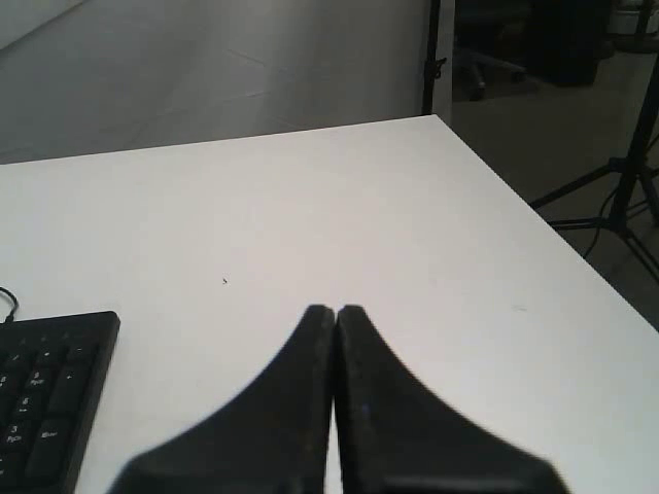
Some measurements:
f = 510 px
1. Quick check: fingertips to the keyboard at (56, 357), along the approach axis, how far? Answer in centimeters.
That'd be 17 centimeters.
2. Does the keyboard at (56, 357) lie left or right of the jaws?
Pretty sure it's left.
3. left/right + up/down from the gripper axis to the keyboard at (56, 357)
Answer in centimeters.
You'd move 17 centimeters to the left and 12 centimeters down.
